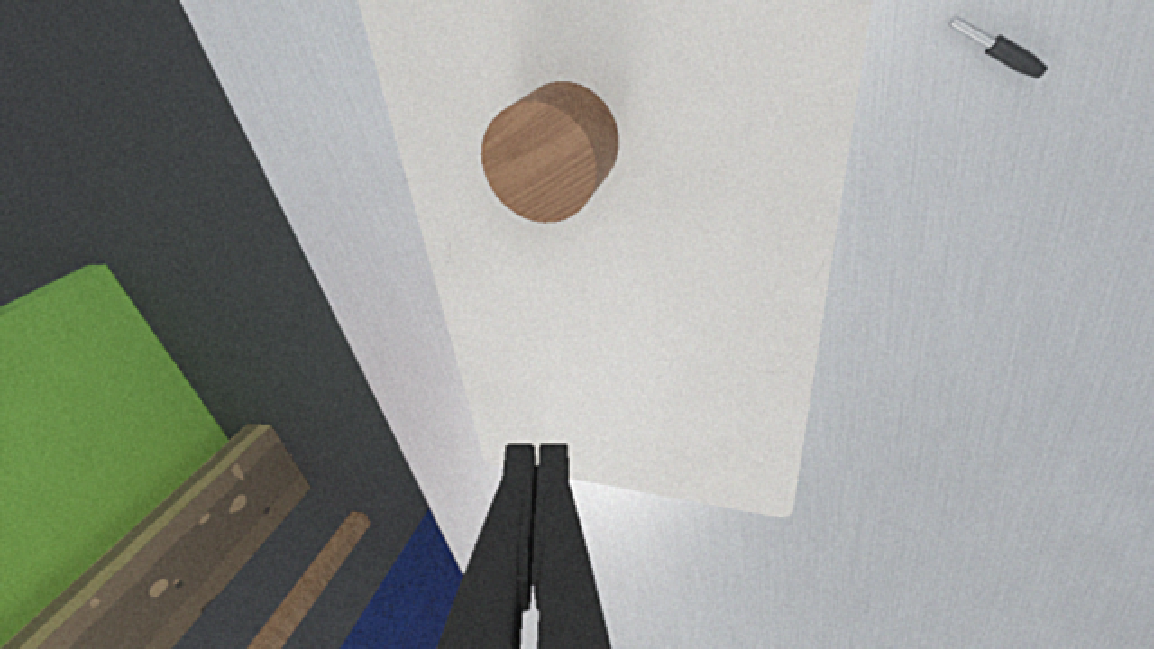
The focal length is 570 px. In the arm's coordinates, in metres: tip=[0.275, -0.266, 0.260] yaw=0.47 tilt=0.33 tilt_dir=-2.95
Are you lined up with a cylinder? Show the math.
Cylinder: at (550, 152)
Going straight down, the gripper lands at: (674, 183)
Offset right in the picture ≈ -0.049 m
Offset up in the picture ≈ 0.024 m
Picture right, in the arm's axes = (cos(yaw), sin(yaw)) = (cos(0.47), sin(0.47)) = (0.892, 0.453)
Picture up, in the arm's axes = (-sin(yaw), cos(yaw)) = (-0.453, 0.892)
Move = offset right * picture right + offset up * picture up = -0.049 * (0.892, 0.453) + 0.024 * (-0.453, 0.892) = (-0.055, -0.001) m
New position = tip + move = (0.275, -0.266) + (-0.055, -0.001) = (0.220, -0.267) m
Length of the move = sqrt((-0.055)^2 + (-0.001)^2) = 0.055 m
Lined up (within 0.02 m)? 0.055 >= 0.02, so no
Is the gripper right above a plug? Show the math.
Plug: at (1001, 49)
Going straight down, the gripper lands at: (674, 183)
Offset right in the picture ≈ 0.118 m
Offset up in the picture ≈ 0.066 m
Picture right, in the arm's axes = (cos(yaw), sin(yaw)) = (cos(0.47), sin(0.47)) = (0.892, 0.453)
Picture up, in the arm's axes = (-sin(yaw), cos(yaw)) = (-0.453, 0.892)
Move = offset right * picture right + offset up * picture up = 0.118 * (0.892, 0.453) + 0.066 * (-0.453, 0.892) = (0.075, 0.112) m
New position = tip + move = (0.275, -0.266) + (0.075, 0.112) = (0.350, -0.154) m
Length of the move = sqrt(0.075^2 + 0.112^2) = 0.135 m
Lined up (within 0.02 m)? 0.135 >= 0.02, so no
